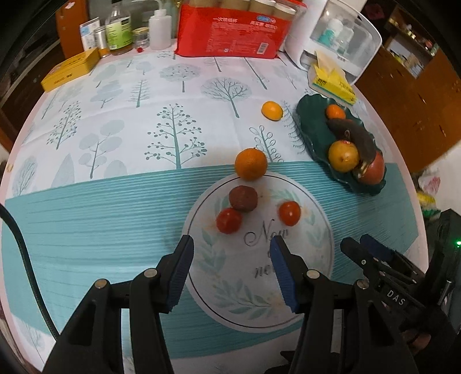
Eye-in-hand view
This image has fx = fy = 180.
Query: Would turning the camera left reduce the error in centring the yellow tissue pack?
Result: No.
Query: Suppose a depth sensor read the dark brownish fruit seen at x=243, y=198 as exactly as far away as the yellow tissue pack, and the reading for the yellow tissue pack was accurate. Was the reading for the dark brownish fruit seen at x=243, y=198 too high or too low?
Result: Too high.
Query: Along the camera's left-right direction, which way would the larger orange seen at x=251, y=164 have to move to get farther from the yellow tissue pack: left or right?
Result: Left.
Query: If the photo were rotated 90 degrees clockwise, which would be further right: the yellow tissue pack or the larger orange seen at x=251, y=164?
Result: The yellow tissue pack.
